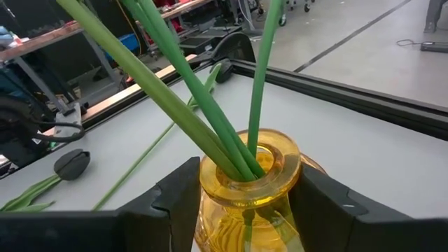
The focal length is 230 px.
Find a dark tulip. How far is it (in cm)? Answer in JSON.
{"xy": [72, 163], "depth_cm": 30.4}
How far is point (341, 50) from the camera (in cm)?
222.9
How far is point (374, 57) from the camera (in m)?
1.942
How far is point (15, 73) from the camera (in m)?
1.959
